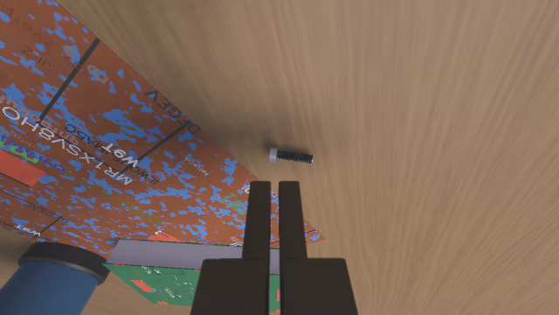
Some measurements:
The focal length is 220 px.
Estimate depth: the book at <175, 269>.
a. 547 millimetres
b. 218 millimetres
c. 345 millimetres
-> b
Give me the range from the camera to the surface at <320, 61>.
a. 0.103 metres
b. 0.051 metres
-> a
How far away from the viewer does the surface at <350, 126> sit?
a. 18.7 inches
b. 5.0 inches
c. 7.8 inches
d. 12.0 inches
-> b
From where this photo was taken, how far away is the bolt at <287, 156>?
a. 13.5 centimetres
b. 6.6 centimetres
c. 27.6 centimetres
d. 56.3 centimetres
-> a
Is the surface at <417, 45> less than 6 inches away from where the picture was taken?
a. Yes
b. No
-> a
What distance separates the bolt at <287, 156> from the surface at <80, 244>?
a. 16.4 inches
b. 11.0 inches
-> b
